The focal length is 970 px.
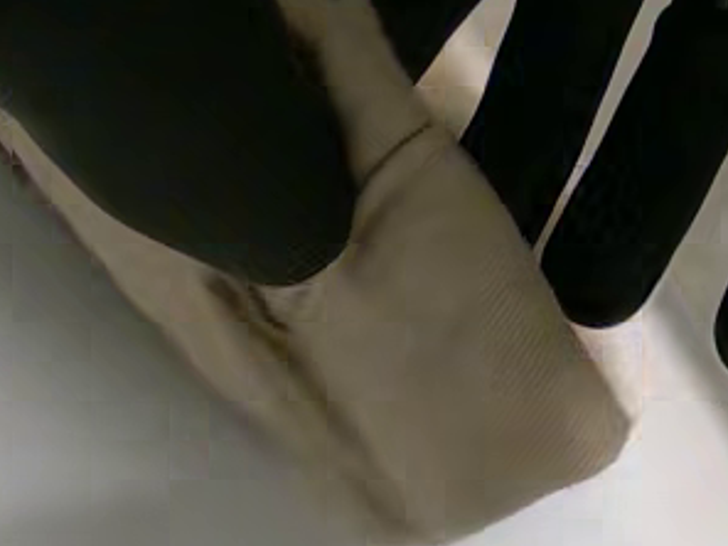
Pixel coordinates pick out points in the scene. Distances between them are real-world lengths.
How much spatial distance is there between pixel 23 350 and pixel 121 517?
0.157ft

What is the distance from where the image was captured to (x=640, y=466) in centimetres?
44.8

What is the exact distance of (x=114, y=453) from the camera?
240 mm

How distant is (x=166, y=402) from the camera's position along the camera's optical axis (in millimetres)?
262

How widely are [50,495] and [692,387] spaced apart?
458 millimetres

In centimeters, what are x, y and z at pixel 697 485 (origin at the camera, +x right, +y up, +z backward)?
(17.4, -11.1, -48.5)

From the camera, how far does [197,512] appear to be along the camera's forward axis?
244 mm

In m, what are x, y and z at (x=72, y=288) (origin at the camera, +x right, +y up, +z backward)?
(-0.076, -0.005, -0.267)

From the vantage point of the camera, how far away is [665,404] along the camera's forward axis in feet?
1.73

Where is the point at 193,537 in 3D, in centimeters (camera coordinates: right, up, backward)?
(-4.1, -6.5, -23.8)

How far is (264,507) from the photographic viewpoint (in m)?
0.26

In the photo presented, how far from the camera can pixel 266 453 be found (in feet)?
0.90

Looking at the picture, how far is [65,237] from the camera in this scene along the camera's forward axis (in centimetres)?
27.9

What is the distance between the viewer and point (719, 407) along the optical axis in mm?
594
